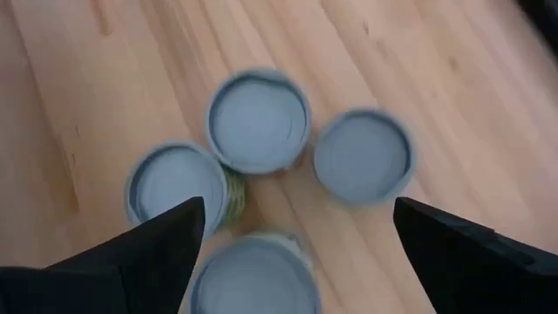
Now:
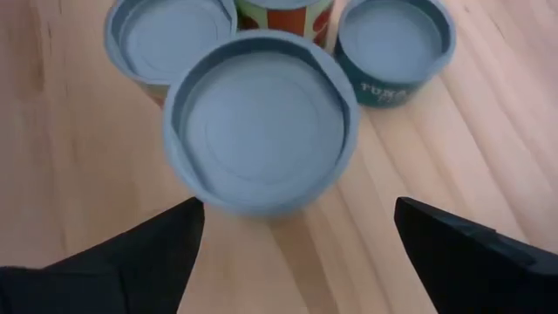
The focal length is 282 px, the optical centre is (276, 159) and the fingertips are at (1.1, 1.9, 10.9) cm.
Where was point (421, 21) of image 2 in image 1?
[388, 137]
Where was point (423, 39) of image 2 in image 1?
[388, 155]
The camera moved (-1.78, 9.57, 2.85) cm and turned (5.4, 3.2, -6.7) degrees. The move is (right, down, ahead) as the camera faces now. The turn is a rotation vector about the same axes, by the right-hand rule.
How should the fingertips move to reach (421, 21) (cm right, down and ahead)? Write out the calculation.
In image 1: (388, 137)
Lens distortion: small
Without the rotation = (388, 137) rotated by (-5.4, -3.2, 6.7) degrees = (370, 176)
Disparity in y = 176 − 21 = 155 px
Pixels from centre = 176 − 159 = 17 px
Depth = (focal length × move down − pixels from centre × move ahead) ÷ disparity = (282 × 9.57 − 17 × 2.85) ÷ 155 = (2698.74 − 48.45) ÷ 155 = 2650.29 ÷ 155 = 17.1 cm
Right of the camera ≈ 8.9 cm
Down from the camera ≈ -8.5 cm
Offset = (right, down, depth) − fingertips = (8.9, -8.5, 17.1) − (1.1, 1.9, 10.9) = (7.8, -10.4, 6.2) cm
Between the fingers? no
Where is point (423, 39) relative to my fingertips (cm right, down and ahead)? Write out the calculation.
In image 1: (388, 155)
Lens distortion: small
Without the rotation = (388, 155) rotated by (-5.4, -3.2, 6.7) degrees = (369, 193)
Disparity in y = 193 − 39 = 154 px
Pixels from centre = 193 − 159 = 34 px
Depth = (focal length × move down − pixels from centre × move ahead) ÷ disparity = (282 × 9.57 − 34 × 2.85) ÷ 154 = (2698.74 − 96.9) ÷ 154 = 2601.84 ÷ 154 = 16.9 cm
Right of the camera = (x − centre x) × depth ÷ focal length = (423 − 276) × 16.9 ÷ 282 = 8.8 cm
Down from the camera = (y − centre y) × depth ÷ focal length = (39 − 159) × 16.9 ÷ 282 = -7.2 cm
Offset = (right, down, depth) − fingertips = (8.8, -7.2, 16.9) − (1.1, 1.9, 10.9) = (7.7, -9.1, 6.0) cm
Between the fingers? no
